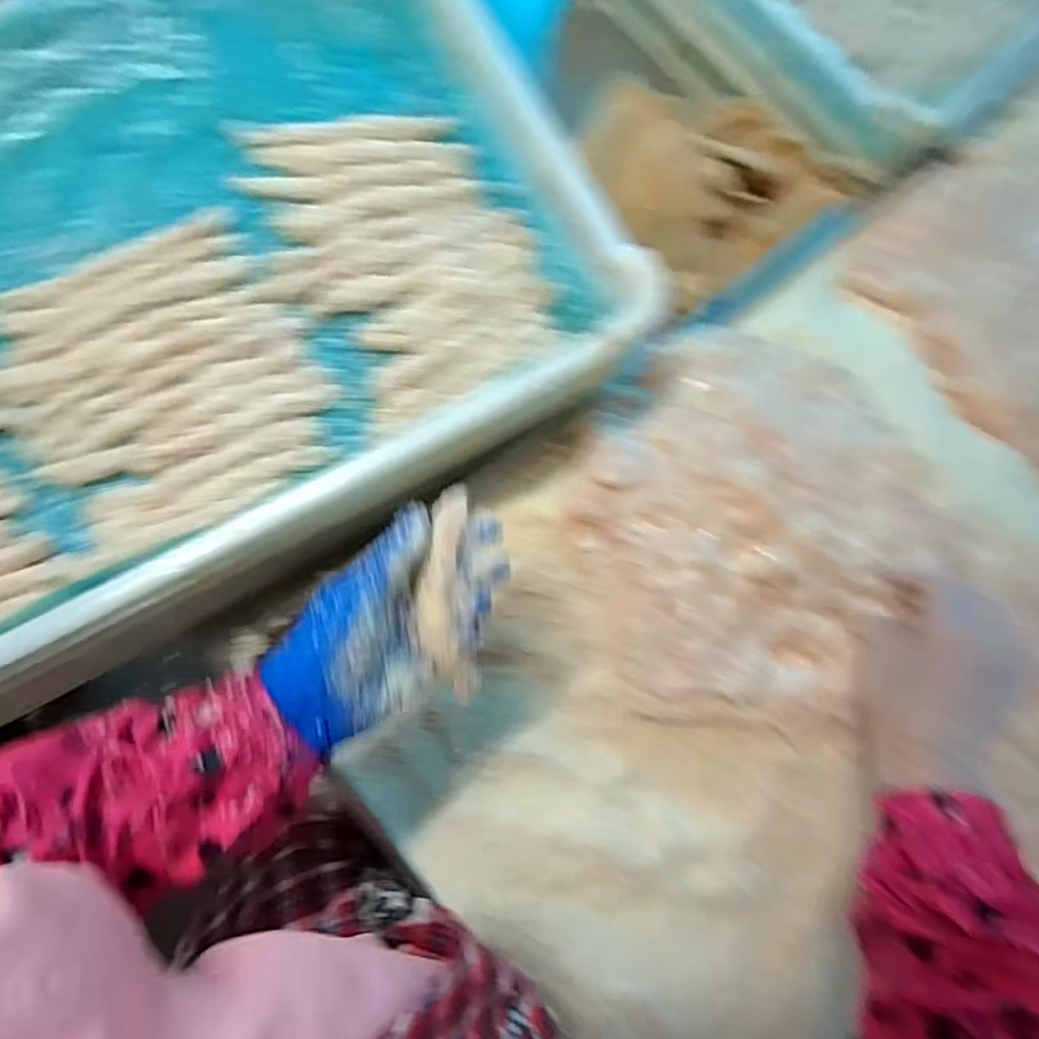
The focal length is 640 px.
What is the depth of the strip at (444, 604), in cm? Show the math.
Edge pixels: (453, 485), (457, 694)
True size ≈ 11.2 cm
Apparent size = √((457 - 453)² + (694 - 485)²) = 209 px
Distance from the camera = focal length × true size / apparent size = 640 × 11.2 / 209 = 34.3 cm
